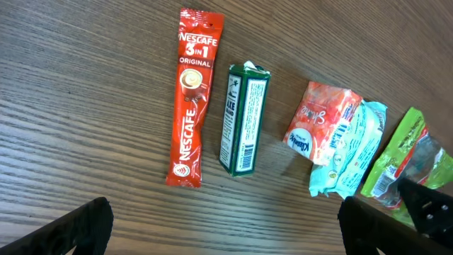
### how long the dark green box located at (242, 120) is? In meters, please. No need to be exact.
0.10 meters

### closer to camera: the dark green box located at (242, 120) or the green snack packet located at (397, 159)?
the dark green box

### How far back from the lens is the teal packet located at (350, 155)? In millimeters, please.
257 millimeters

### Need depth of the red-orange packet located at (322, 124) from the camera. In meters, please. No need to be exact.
0.21 meters

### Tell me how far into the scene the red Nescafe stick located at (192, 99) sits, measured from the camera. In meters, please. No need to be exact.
0.19 meters

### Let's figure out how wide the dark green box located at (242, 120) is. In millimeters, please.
36 millimeters

